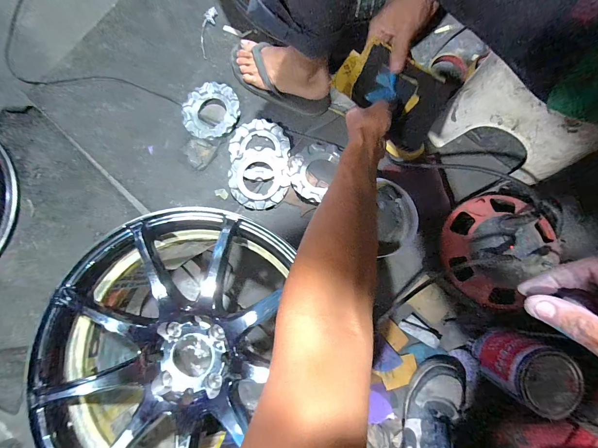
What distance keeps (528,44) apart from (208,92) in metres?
0.579

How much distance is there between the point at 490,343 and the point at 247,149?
0.612m

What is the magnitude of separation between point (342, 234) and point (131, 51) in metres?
0.769

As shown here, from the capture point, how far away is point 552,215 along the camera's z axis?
1.736 feet

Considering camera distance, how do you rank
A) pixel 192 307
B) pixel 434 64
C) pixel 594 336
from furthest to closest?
pixel 434 64 → pixel 192 307 → pixel 594 336

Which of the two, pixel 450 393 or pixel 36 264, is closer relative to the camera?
pixel 450 393

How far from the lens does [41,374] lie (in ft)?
1.289

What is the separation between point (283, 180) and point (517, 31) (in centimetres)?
42.3

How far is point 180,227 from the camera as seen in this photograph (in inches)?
16.50

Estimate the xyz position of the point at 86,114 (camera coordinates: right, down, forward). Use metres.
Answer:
(-0.504, -0.261, 0.652)

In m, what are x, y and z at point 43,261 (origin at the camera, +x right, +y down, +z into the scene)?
(-0.587, 0.086, 0.631)

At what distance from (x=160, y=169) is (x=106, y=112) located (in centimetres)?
19.8

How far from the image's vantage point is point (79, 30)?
682 millimetres

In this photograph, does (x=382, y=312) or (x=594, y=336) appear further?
(x=382, y=312)

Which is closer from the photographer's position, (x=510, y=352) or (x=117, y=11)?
(x=510, y=352)

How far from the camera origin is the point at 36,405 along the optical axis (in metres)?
0.385

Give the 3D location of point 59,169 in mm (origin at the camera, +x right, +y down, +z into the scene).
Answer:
(-560, -127, 643)

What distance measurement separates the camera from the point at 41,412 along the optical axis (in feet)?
1.275

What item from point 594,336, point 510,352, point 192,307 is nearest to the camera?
point 594,336

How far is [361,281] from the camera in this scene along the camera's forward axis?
0.232 metres

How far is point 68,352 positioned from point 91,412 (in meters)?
0.096

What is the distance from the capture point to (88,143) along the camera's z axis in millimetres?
651

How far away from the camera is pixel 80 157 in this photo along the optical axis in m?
0.647
